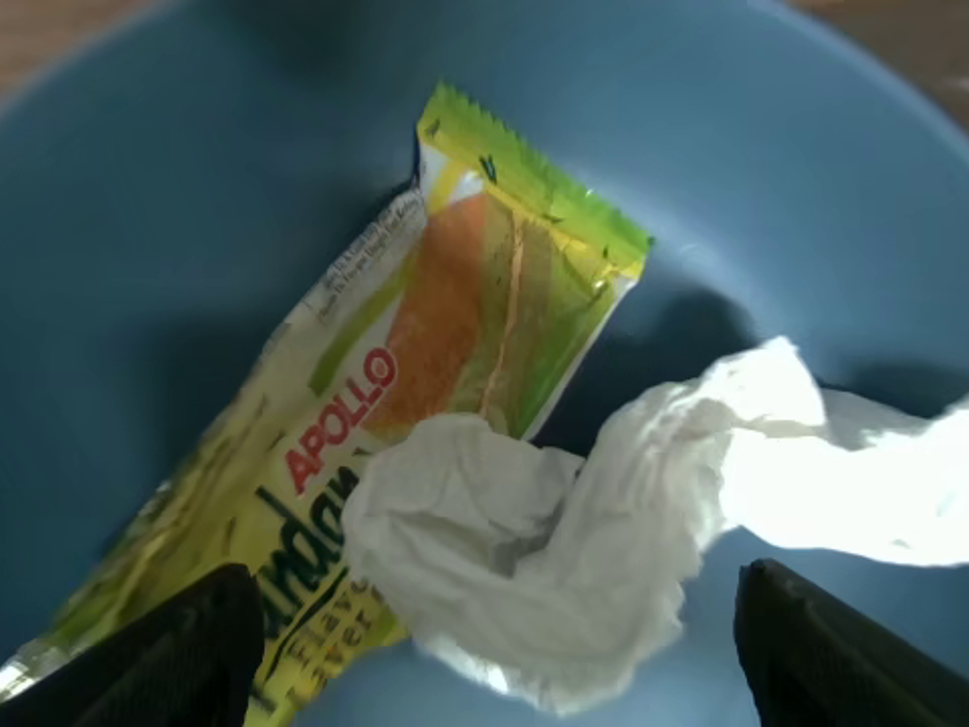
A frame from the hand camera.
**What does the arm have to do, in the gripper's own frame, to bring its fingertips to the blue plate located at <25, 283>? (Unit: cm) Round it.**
Left 7 centimetres, up 4 centimetres and forward 3 centimetres.

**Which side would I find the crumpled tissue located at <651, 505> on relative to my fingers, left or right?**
Right.

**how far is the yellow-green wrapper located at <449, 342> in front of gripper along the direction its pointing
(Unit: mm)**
45 millimetres.

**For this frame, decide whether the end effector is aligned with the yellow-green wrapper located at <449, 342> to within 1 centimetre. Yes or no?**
No.

